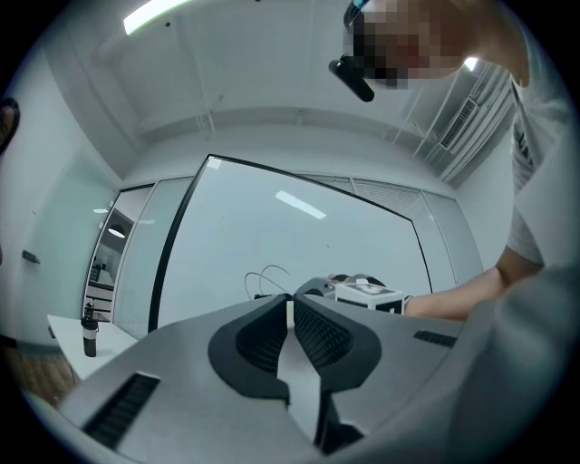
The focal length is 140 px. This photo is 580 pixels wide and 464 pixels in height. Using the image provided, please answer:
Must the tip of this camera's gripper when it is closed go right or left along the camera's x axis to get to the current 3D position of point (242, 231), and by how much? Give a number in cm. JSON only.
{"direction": "left", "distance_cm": 12.2}

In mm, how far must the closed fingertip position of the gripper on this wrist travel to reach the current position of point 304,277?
226

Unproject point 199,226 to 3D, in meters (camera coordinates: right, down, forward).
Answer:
(-0.210, -0.010, 0.286)

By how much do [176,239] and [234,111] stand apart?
210.9cm

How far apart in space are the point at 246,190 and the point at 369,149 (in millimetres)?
2001

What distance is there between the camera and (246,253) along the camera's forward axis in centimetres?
30.1

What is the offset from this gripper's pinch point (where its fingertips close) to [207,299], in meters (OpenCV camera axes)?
(-0.169, 0.083, 0.120)

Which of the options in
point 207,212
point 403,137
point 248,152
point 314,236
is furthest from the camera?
point 403,137

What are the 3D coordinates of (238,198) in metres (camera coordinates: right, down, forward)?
(-0.139, -0.089, 0.357)

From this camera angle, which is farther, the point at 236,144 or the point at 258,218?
the point at 236,144

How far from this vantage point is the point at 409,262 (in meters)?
0.534

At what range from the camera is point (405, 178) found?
1428 millimetres

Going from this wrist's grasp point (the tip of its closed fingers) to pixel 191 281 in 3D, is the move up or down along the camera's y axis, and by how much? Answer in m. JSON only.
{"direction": "down", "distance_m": 0.050}

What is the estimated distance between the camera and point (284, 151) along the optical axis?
1434mm

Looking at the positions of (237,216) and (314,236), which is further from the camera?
(314,236)

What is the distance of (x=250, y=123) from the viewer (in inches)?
65.23

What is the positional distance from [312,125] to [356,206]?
1.870 m

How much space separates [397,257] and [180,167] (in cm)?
212.2

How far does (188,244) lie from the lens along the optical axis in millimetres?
260

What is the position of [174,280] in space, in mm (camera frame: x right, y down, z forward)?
(-232, 101, 219)

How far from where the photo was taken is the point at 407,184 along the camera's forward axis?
138.6 cm

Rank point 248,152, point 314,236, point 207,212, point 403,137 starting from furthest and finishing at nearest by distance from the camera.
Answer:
point 403,137, point 248,152, point 314,236, point 207,212

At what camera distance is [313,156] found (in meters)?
1.427

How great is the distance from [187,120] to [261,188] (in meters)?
2.238

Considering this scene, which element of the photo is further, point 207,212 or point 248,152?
point 248,152

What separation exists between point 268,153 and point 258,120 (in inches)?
30.34

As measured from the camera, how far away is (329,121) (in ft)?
5.400
